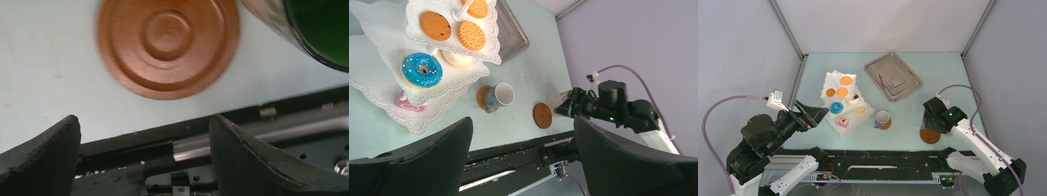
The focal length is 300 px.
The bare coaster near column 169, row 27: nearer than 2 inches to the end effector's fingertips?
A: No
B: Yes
A: No
